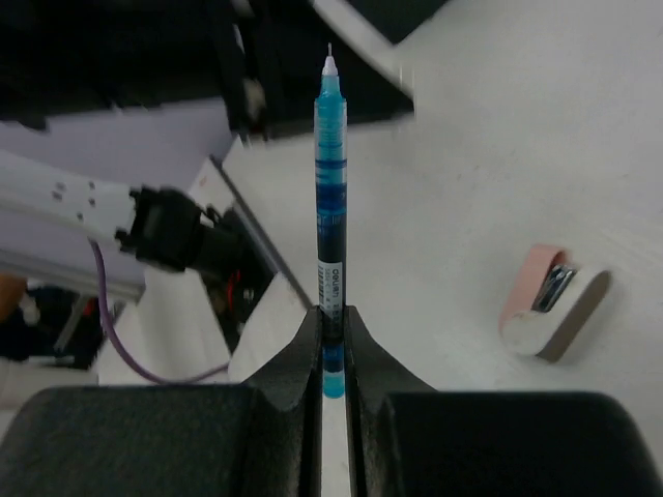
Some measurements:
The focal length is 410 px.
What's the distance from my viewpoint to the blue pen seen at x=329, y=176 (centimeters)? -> 12.3 cm
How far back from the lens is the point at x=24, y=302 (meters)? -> 1.335 m
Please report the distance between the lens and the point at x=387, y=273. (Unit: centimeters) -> 34.1 cm
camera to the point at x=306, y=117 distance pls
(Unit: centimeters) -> 19.5 cm
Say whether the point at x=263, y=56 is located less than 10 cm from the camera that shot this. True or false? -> False
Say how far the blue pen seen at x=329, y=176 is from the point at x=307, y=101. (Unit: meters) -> 0.088 m
